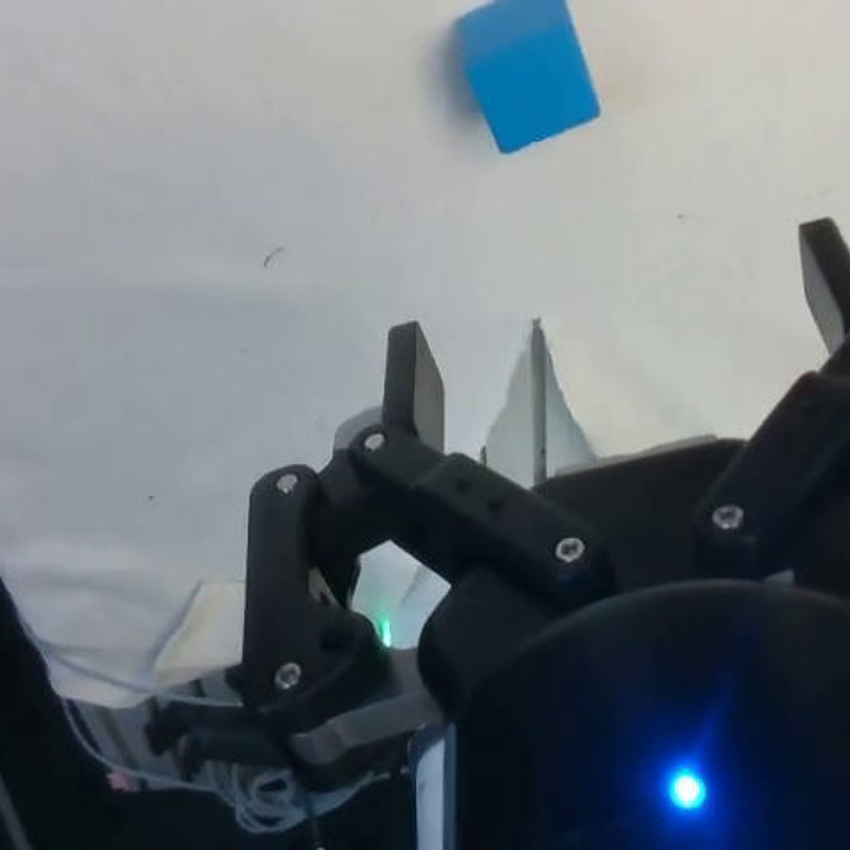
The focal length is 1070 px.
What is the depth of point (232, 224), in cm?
57.8
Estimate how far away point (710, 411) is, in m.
0.692
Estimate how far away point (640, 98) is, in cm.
54.4
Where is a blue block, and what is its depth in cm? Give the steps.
Location: (525, 66)
Edge pixels: (471, 86), (580, 50)
Span in pixels = sqrt((580 - 471)^2 + (86 - 50)^2) = 115 px
Real span ≈ 5.0 cm
Distance from the camera = focal length * real span / span in pixels = 1070 * 5.0 / 115 = 46.5 cm
